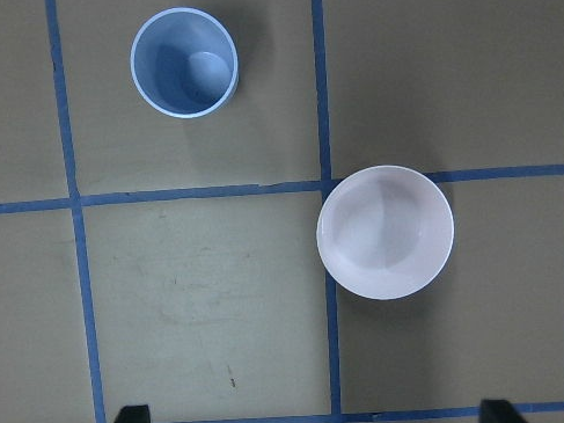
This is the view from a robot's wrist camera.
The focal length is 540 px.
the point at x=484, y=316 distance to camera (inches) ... 19.8
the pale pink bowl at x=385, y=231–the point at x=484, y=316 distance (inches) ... 5.0
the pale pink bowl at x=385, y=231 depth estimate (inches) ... 19.0
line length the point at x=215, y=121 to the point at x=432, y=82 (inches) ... 7.8
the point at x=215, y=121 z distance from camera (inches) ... 19.2
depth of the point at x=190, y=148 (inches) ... 19.2
